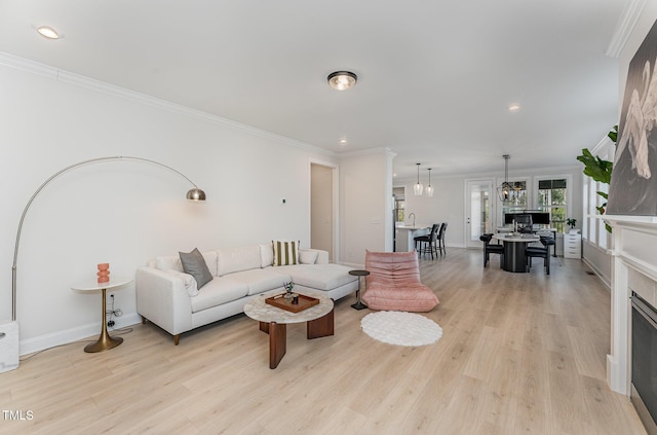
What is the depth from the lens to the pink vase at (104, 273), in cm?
285.7
